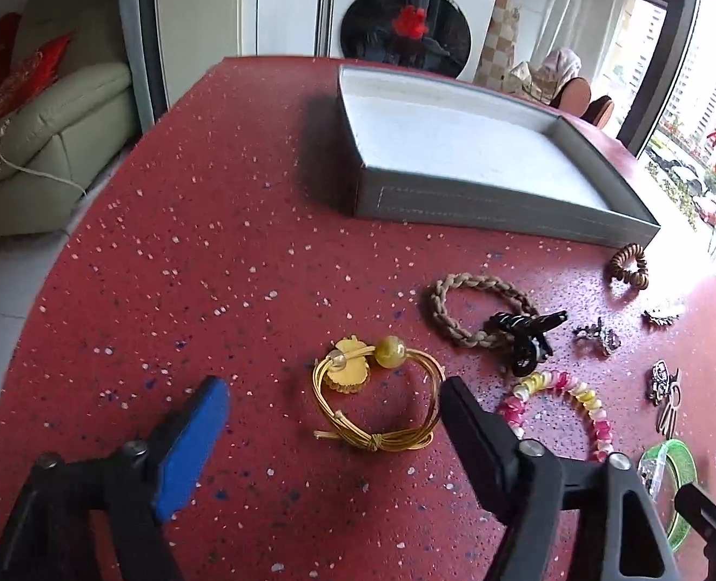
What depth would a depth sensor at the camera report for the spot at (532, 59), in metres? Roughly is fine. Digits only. 1.07
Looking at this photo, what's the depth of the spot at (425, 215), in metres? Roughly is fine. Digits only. 0.20
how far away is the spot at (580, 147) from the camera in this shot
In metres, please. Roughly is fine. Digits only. 0.31
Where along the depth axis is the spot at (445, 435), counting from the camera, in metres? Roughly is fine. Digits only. 0.13
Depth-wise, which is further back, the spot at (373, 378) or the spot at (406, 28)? spot at (406, 28)
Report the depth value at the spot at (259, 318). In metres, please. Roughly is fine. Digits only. 0.15
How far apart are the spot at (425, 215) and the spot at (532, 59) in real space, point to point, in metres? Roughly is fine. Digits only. 1.51
